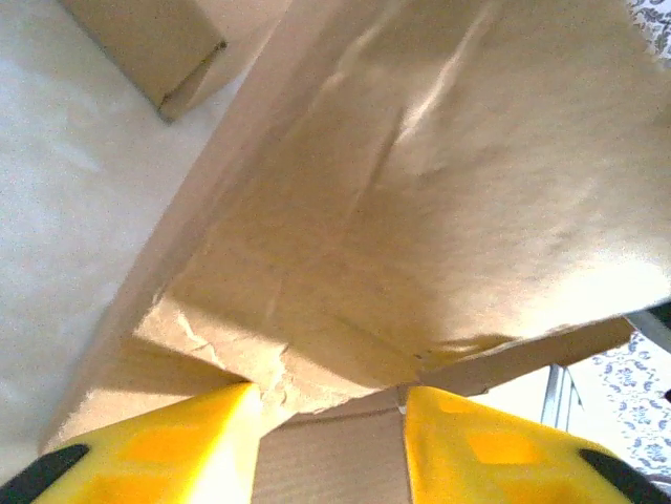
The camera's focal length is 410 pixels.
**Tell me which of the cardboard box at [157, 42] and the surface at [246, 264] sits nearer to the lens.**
The surface at [246, 264], by the look of it.

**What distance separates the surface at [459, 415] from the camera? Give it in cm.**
The camera is 7.5 cm from the surface at [459, 415].

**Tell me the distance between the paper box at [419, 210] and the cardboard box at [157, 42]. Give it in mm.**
I'd say 153 mm.

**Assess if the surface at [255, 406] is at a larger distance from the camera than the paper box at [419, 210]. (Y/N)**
Y

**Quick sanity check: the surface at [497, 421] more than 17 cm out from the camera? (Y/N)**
N

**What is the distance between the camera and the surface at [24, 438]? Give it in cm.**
I'd say 11.8 cm.

